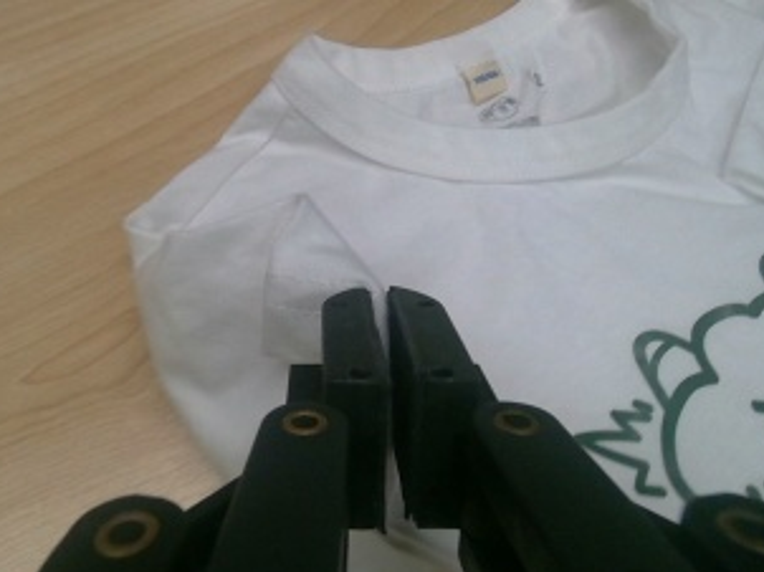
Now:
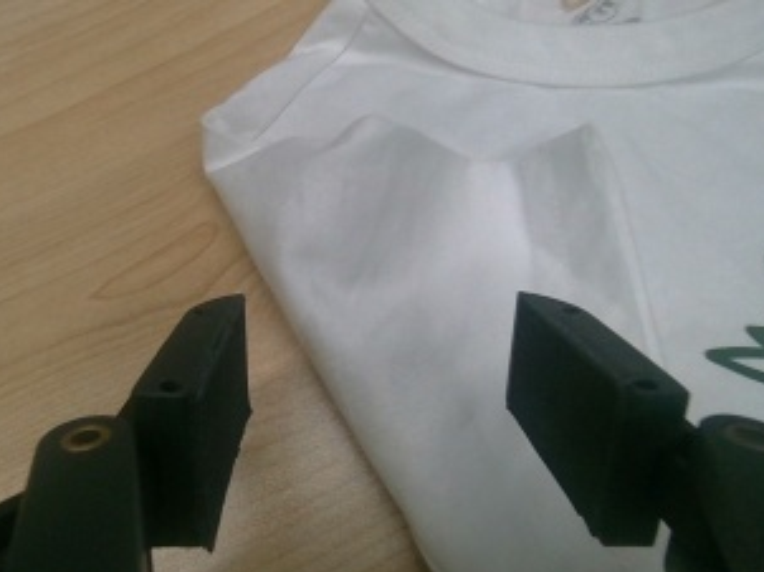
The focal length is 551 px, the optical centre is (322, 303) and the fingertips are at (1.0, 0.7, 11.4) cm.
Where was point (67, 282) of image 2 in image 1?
out of view
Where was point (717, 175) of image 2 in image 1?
[595, 268]
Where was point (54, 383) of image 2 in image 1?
out of view
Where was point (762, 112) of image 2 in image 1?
[638, 209]
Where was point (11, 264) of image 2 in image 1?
out of view
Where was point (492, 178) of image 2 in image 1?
[395, 269]
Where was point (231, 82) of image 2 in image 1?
[164, 168]
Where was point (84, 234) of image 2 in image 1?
[18, 318]
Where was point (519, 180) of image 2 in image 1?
[420, 272]
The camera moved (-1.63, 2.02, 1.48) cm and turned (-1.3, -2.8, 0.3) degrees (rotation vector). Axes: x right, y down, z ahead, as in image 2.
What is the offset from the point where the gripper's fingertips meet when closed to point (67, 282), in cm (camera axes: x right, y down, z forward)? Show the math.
Same point in image 1: out of view, so can't triangulate
Depth by eye ≈ 14.2 cm
Right of the camera = (x - centre x) * depth / focal length = (67 - 322) * 14.2 / 551 = -6.6 cm
Down from the camera = (y - centre y) * depth / focal length = (282 - 303) * 14.2 / 551 = -0.5 cm
Offset = (right, down, depth) - fingertips = (-6.6, -0.5, 14.2) - (1.0, 0.7, 11.4) = (-7.6, -1.2, 2.8) cm
If I closed now, would that point be between the fingertips? no
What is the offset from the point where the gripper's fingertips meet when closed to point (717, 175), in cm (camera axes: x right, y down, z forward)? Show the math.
Same point in image 1: (595, 268)
Lens distortion: small
Without the rotation = (595, 268) rotated by (1.3, 2.8, -0.3) degrees = (630, 253)
Shift in x = 630 - 717 = -87 px
Pixels from centre = 630 - 322 = 308 px
Depth = (focal length * move right - pixels from centre * move ahead) / shift = (551 * (-1.63) - 308 * 1.48) / (-87) = (-898.13 - 455.84) / (-87) = -1353.97 / (-87) = 15.6 cm
Right of the camera = (x - centre x) * depth / focal length = (717 - 322) * 15.6 / 551 = 11.2 cm
Down from the camera = (y - centre y) * depth / focal length = (175 - 303) * 15.6 / 551 = -3.6 cm
Offset = (right, down, depth) - fingertips = (11.2, -3.6, 15.6) - (1.0, 0.7, 11.4) = (10.2, -4.3, 4.2) cm
If I closed now, would that point be between the fingertips? no
